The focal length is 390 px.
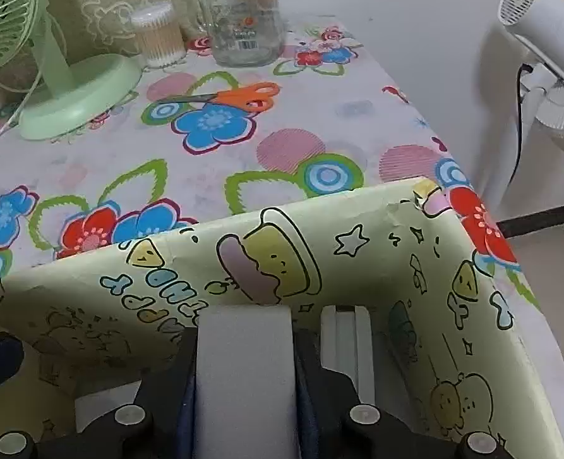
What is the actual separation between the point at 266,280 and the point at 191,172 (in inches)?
7.05

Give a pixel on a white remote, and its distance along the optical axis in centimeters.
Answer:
[347, 342], 14.3 centimeters

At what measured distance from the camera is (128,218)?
0.273 m

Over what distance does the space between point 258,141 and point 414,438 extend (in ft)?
0.891

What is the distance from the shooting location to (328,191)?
26.7 centimetres

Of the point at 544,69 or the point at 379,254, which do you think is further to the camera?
the point at 544,69

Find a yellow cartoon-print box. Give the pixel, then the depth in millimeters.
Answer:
[450, 265], 117 millimeters

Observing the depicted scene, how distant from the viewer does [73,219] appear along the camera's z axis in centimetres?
28.1

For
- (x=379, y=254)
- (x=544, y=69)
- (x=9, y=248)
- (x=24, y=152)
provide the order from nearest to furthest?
(x=379, y=254)
(x=9, y=248)
(x=24, y=152)
(x=544, y=69)

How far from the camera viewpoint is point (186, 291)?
0.140 metres

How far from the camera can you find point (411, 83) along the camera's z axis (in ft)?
2.007

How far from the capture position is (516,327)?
9.4 centimetres

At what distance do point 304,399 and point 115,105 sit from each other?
40.5cm

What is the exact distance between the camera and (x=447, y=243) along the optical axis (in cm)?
11.8

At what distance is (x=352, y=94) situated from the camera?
345mm

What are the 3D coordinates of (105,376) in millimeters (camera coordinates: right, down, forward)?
(-86, 73, 169)

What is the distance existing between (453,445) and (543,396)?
0.106 feet

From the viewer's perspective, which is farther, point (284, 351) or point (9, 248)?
point (9, 248)

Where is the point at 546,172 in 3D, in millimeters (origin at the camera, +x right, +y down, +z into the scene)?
(731, -160, 882)
